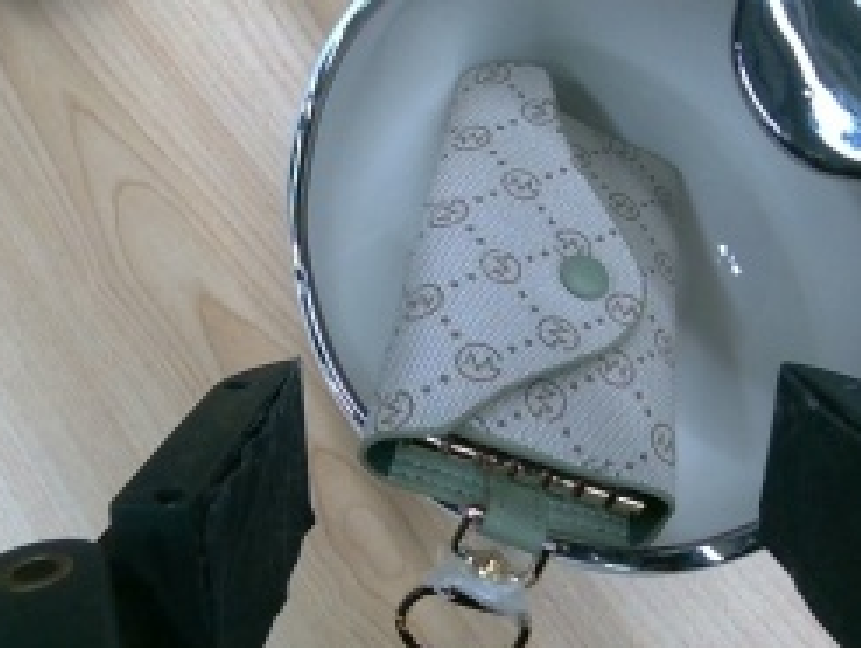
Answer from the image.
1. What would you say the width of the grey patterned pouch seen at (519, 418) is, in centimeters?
To fit around the grey patterned pouch seen at (519, 418), the fingers should spread 5.8 centimeters.
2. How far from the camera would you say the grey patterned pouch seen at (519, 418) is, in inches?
From where the picture was taken, the grey patterned pouch seen at (519, 418) is about 5.6 inches away.
